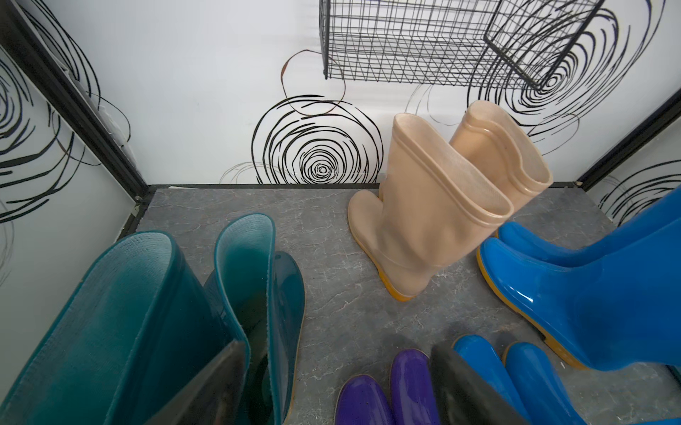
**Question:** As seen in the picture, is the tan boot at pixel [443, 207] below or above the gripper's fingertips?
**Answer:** above

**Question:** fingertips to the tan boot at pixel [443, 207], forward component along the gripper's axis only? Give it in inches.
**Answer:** 6.8

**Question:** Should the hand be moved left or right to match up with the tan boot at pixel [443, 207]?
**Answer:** right

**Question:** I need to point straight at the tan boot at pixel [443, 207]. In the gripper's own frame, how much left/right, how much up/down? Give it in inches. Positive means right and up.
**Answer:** (4.5, -0.9)

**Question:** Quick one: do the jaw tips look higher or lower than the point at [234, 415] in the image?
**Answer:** higher

